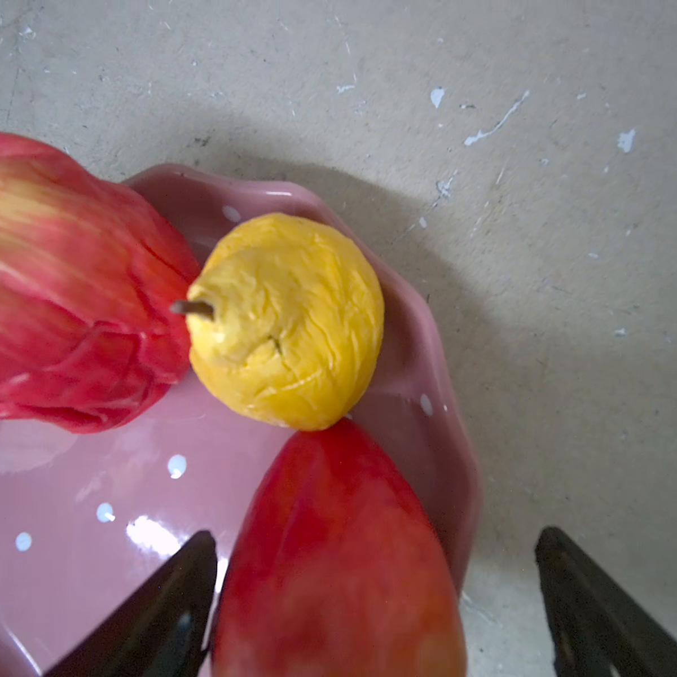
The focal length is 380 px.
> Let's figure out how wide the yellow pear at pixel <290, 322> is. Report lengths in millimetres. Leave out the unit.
48
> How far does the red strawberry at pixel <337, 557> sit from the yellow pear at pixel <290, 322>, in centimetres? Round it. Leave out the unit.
5
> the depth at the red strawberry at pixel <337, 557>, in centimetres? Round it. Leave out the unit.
8
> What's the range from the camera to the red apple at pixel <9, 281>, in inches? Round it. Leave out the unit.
3
